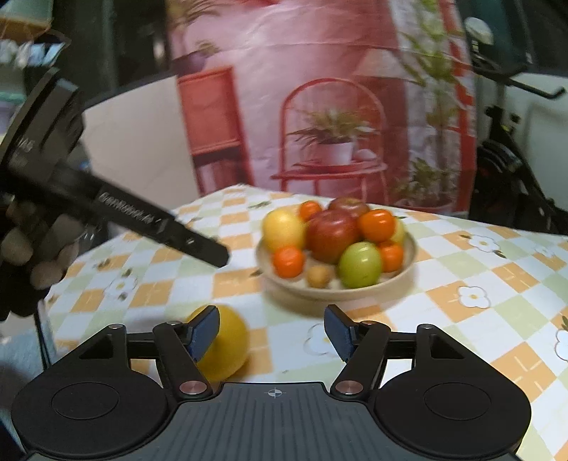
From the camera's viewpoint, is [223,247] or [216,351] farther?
[223,247]

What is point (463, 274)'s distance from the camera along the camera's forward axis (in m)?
0.25

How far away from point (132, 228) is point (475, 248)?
395 millimetres

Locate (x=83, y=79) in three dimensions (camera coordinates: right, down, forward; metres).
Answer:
(-1.109, -0.996, 1.014)

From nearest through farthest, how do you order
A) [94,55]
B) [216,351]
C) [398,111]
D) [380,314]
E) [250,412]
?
[250,412] → [216,351] → [380,314] → [398,111] → [94,55]

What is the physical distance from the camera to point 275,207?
0.53m

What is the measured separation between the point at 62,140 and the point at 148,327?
0.661 feet

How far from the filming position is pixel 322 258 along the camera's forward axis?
0.956ft

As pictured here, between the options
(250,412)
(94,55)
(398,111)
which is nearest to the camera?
(250,412)

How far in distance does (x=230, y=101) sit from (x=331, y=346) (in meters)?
0.87

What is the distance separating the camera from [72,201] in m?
0.12

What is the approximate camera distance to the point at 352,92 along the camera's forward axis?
81.1 cm

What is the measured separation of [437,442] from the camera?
1.31 inches

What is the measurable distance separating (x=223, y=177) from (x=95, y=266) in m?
0.62

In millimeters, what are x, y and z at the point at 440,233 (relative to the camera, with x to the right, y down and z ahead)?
(256, -23, 345)

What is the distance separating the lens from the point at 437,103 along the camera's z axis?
81.8cm

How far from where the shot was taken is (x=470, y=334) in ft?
0.57

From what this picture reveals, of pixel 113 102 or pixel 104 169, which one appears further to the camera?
pixel 104 169

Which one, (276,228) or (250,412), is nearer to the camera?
(250,412)

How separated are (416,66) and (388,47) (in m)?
0.14

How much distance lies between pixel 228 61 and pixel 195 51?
0.13m

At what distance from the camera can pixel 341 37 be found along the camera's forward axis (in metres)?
0.71

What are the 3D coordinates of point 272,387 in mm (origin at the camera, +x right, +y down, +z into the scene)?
(0, 34, 59)
